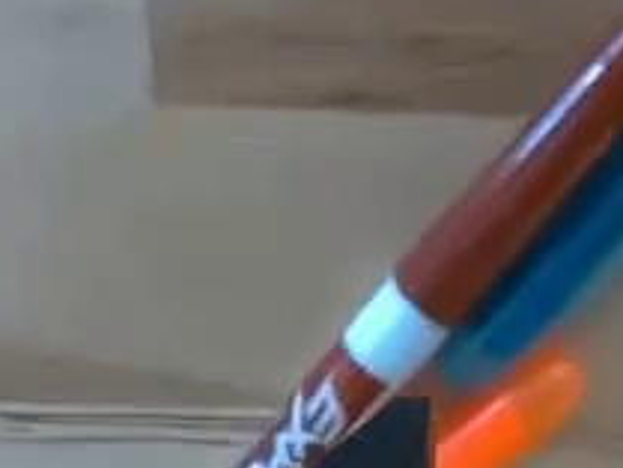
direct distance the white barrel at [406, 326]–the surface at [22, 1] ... 0.066 m
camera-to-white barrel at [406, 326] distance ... 0.137 m
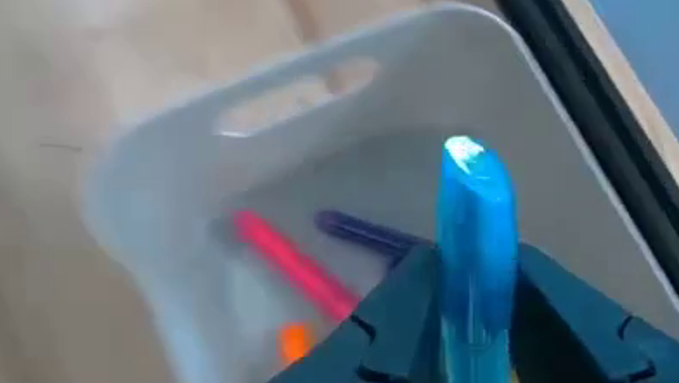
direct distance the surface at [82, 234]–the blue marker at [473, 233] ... 0.204 m
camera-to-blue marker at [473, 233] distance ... 0.084 m
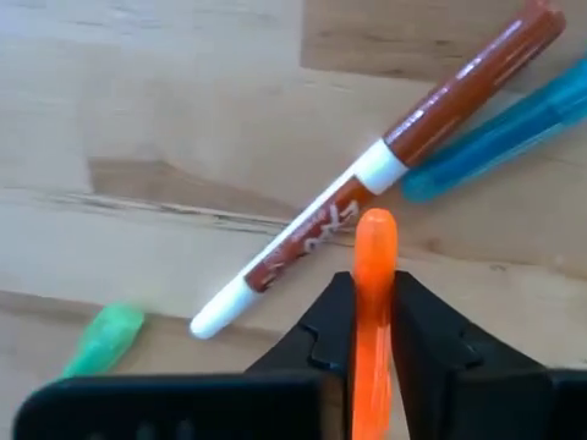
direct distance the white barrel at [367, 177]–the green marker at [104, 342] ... 0.123 m
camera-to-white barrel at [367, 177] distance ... 0.105 m
